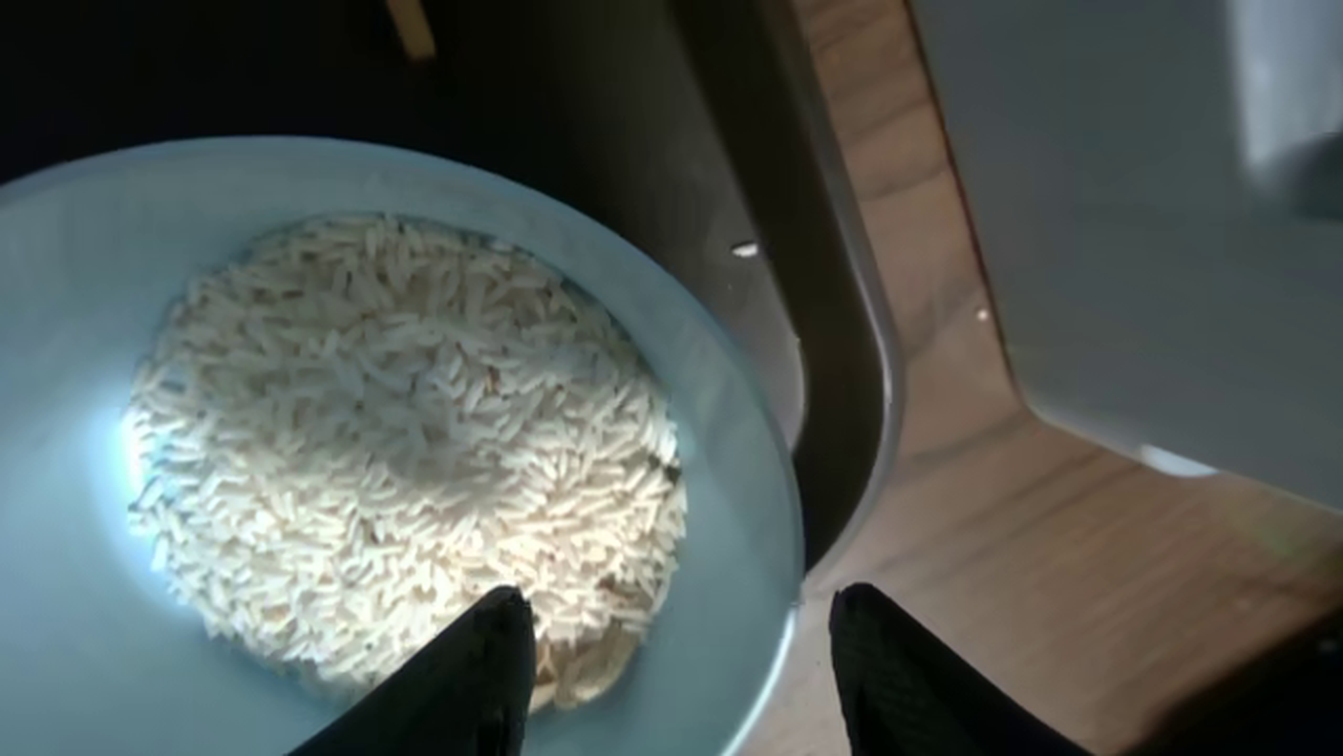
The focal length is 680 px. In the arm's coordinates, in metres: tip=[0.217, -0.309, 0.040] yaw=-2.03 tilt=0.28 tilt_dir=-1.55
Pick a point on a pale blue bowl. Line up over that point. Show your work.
Pale blue bowl: pixel (722, 494)
Where the gripper would land: (631, 519)
Error right in the picture: about 0.013 m
Error up in the picture: about 0.010 m
Picture right, in the arm's axes = (cos(yaw), sin(yaw)) = (cos(-2.03), sin(-2.03)) = (-0.443, -0.896)
Picture up, in the arm's axes = (-sin(yaw), cos(yaw)) = (0.896, -0.443)
Move = error right * picture right + error up * picture up = 0.013 * (-0.443, -0.896) + 0.010 * (0.896, -0.443) = (0.003, -0.016) m
New position = tip + move = (0.217, -0.309) + (0.003, -0.016) = (0.220, -0.325) m
Distance to move = sqrt(0.003^2 + (-0.016)^2) = 0.016 m
Lined up before moving (within 0.02 m)? 0.016 < 0.02, so yes
